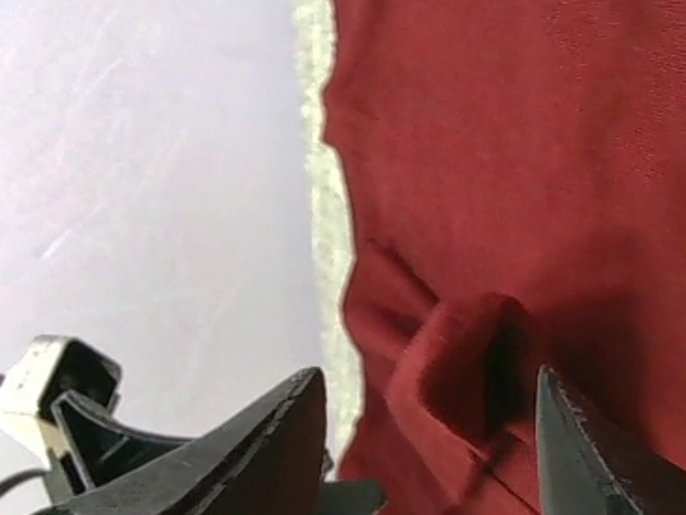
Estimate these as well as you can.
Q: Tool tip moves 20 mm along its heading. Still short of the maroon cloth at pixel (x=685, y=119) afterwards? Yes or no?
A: yes
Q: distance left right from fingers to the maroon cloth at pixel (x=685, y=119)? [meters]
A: The lateral shift required before the jaws line up with the maroon cloth at pixel (x=685, y=119) is 0.049 m to the right.
